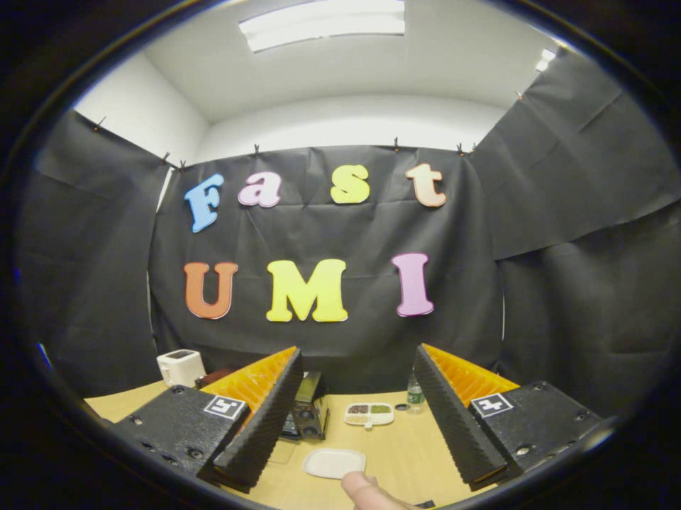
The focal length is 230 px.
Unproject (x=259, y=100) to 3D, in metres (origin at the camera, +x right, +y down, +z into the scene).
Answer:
(-0.840, -1.750, 1.639)

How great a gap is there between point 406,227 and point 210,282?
1008mm

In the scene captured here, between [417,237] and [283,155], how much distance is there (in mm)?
949

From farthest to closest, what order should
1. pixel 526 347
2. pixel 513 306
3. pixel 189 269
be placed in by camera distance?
pixel 189 269
pixel 513 306
pixel 526 347

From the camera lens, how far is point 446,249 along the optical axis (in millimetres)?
977

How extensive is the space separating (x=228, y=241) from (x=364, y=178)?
0.81 metres

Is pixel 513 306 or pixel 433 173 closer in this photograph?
pixel 513 306

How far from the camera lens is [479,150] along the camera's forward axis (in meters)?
1.00

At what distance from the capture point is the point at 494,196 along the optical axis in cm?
92.1

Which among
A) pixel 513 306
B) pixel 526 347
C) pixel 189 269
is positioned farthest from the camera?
pixel 189 269

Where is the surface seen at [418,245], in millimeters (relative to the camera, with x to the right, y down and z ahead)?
(357, -51, 1008)

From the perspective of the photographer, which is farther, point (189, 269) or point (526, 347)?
point (189, 269)

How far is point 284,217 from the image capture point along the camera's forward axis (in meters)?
1.11

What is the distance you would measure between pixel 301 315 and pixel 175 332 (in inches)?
29.45

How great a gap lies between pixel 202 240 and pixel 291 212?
1.736ft

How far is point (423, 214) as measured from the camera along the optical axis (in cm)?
106.1

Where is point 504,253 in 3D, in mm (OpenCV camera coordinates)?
(751, -14, 854)

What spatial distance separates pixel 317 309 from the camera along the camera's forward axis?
0.96m

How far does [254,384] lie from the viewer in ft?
0.32

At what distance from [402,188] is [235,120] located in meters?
1.86

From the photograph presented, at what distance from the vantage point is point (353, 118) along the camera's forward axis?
146.6 cm

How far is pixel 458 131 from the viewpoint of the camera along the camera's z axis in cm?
132.0

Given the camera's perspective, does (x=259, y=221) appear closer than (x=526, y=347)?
No
